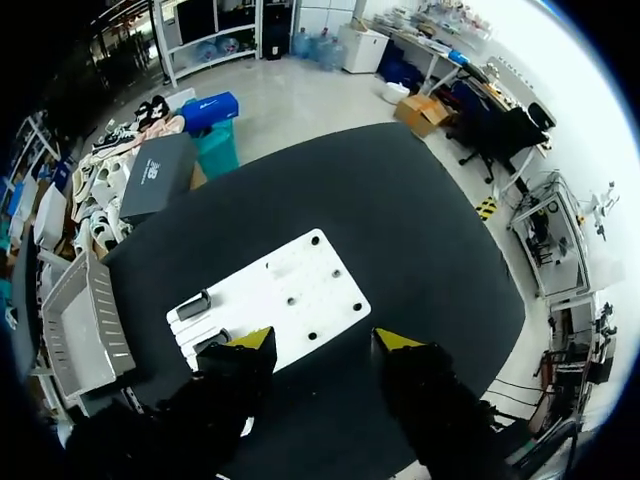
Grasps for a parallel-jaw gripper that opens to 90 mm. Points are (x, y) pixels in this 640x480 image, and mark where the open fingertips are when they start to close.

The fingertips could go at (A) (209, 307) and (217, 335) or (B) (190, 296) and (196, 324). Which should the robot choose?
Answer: B

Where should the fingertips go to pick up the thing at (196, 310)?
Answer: [[192, 295], [204, 319]]

